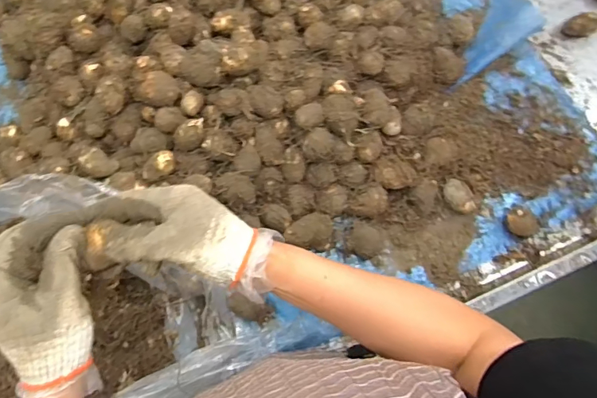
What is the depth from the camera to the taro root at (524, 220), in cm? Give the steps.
Opposite edges: (504, 224), (539, 224)
Real size across the line of sight ≈ 4.8 cm
Apparent size = 539 - 504 = 35 px
Focal length ≈ 440 px
Depth = focal length * real size / apparent size = 440 * 4.8 / 35 = 60.3 cm
